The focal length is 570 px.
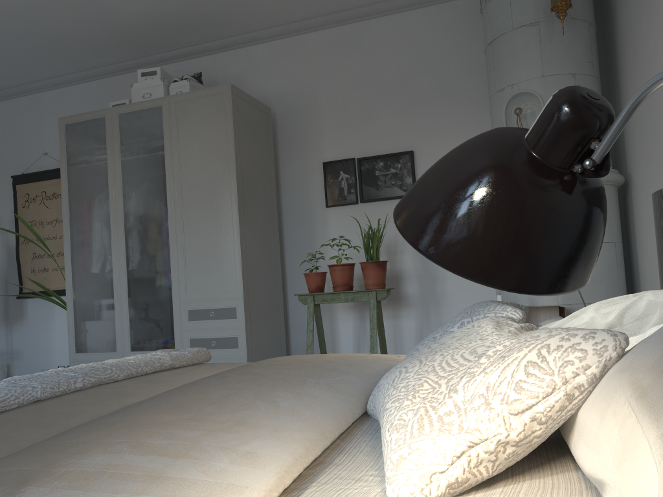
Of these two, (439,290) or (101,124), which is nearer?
(439,290)

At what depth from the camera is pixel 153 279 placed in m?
6.63

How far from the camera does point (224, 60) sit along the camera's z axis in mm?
4613

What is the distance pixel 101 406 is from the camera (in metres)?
1.41

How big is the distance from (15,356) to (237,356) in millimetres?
2802

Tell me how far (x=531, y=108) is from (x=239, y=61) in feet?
7.84

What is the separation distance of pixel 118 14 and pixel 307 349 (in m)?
2.69

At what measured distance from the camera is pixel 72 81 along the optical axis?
506cm

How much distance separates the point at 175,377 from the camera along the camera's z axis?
1.82 m

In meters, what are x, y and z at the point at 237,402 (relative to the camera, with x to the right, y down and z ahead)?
(-0.18, 0.28, 1.10)

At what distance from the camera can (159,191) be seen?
630 cm

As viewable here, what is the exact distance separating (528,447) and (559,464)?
0.13m

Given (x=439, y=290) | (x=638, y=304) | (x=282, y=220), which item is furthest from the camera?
(x=282, y=220)

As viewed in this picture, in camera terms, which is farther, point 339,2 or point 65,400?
point 339,2

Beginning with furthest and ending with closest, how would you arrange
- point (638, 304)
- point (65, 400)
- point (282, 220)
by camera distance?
point (282, 220), point (65, 400), point (638, 304)

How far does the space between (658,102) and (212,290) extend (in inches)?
106

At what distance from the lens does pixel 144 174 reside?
6.89 metres

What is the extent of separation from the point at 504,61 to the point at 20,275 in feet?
14.7

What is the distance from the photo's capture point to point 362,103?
422 cm

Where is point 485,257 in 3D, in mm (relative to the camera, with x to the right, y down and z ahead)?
(101, -1, 379)

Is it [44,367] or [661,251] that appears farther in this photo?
[44,367]

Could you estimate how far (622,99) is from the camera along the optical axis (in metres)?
3.23

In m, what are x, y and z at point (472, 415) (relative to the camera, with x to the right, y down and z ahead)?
(0.19, 0.21, 0.76)
